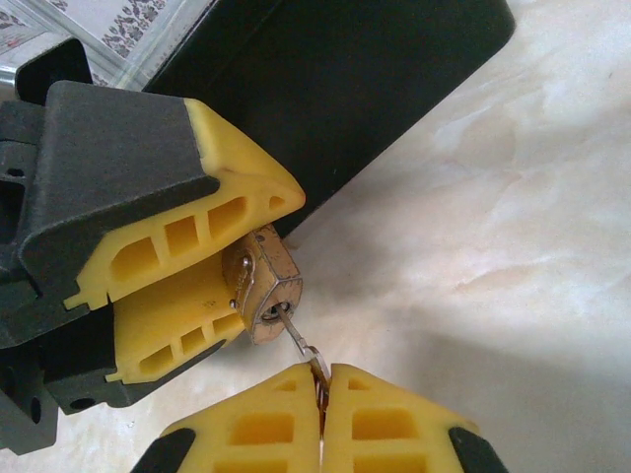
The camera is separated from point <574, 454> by 7.9cm.
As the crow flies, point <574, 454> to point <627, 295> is 3.6cm.
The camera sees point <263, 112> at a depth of 14.1cm.
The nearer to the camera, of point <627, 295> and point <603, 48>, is point <627, 295>.
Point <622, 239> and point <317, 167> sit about 10.7cm from each other.
